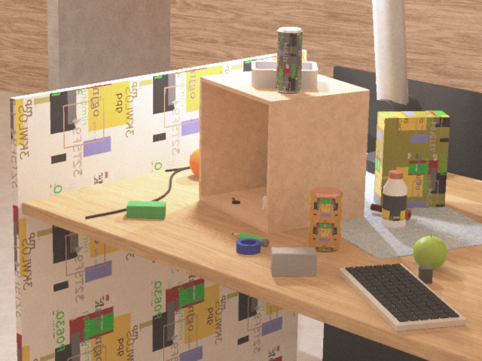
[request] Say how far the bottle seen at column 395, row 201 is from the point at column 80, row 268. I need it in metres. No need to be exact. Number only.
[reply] 0.8
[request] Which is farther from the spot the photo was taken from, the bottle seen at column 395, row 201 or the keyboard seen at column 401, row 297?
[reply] bottle
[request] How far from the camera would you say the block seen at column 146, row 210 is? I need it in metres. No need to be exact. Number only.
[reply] 2.9
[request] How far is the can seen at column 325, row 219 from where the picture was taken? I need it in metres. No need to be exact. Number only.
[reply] 2.7
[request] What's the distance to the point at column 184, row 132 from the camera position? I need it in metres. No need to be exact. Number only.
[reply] 3.3
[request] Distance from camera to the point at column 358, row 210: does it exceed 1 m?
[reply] Yes.
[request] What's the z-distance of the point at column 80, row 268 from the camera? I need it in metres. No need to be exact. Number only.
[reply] 3.2
